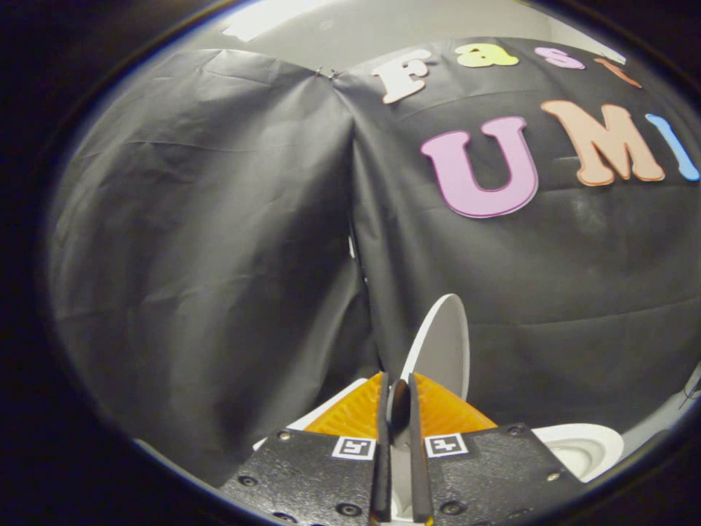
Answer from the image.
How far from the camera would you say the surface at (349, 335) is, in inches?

Its depth is about 20.5 inches.

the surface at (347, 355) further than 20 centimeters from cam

yes

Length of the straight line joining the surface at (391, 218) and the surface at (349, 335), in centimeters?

~37.7 centimeters

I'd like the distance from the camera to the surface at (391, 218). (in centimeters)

The surface at (391, 218) sits about 64.5 centimeters away.

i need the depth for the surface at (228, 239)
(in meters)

0.434 meters, roughly.

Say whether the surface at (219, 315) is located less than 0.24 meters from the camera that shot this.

no

